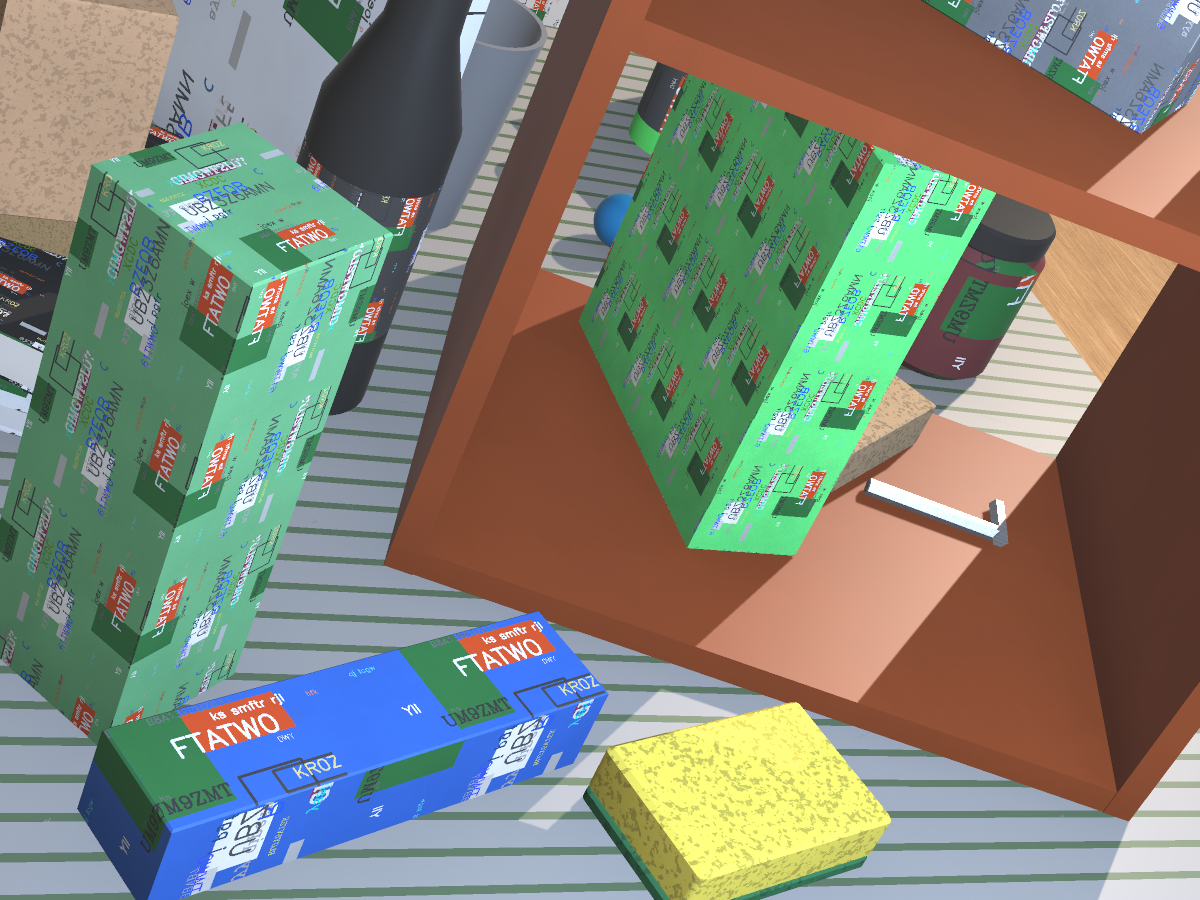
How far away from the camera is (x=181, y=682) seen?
71.3 centimetres

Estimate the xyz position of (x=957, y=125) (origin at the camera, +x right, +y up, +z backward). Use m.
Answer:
(0.125, 0.113, -0.713)

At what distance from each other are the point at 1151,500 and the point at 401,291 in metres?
0.354

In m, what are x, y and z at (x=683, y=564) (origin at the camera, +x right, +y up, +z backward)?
(0.036, -0.049, -0.878)

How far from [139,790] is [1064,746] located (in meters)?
0.417

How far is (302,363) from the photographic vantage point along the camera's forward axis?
0.640m

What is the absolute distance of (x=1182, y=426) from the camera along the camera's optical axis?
0.928 meters

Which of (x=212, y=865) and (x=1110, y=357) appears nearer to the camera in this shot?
(x=212, y=865)

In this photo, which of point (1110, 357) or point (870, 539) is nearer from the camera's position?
point (870, 539)

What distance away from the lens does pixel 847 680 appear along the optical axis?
2.809ft

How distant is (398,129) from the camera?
31.74 inches

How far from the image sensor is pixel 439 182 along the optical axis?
836 millimetres

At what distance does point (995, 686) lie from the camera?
0.891m

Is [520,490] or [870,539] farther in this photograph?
[870,539]

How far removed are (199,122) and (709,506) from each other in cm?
32.9

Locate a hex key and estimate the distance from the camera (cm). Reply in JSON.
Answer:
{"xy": [944, 512], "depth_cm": 97.5}

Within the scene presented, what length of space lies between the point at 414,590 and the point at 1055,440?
43.8 cm

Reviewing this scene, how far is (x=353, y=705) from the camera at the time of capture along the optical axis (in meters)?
0.699
